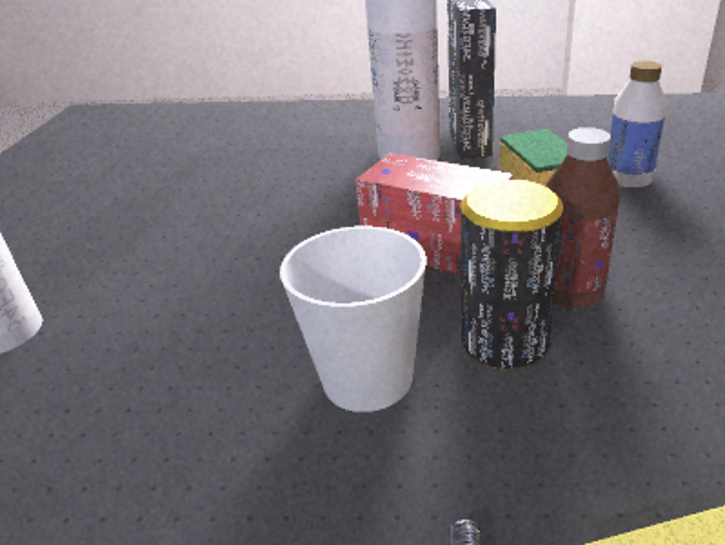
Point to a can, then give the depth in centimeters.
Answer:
(509,271), 38.5 centimeters

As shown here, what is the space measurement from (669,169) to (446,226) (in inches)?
12.91

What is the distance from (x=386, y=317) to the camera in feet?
1.20

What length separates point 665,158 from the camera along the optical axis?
69.8cm

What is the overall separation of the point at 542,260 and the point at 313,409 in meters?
0.18

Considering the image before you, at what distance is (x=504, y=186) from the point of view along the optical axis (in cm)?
40.9

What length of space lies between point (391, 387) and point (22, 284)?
0.31 meters

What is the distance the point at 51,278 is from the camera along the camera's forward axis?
59.8cm

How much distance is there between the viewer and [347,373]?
1.293ft

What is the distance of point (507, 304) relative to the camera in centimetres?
40.0

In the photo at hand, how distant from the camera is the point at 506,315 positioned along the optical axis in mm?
405

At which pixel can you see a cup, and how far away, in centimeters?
(360, 333), 36.8 centimeters

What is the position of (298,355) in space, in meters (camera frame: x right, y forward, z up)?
(-0.046, 0.475, -0.062)

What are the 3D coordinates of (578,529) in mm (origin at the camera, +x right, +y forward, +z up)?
(119, 328, -141)

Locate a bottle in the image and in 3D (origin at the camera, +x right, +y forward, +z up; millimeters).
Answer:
(402, 28), at (43, 648, 252)

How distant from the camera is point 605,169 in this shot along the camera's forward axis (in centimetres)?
43.5
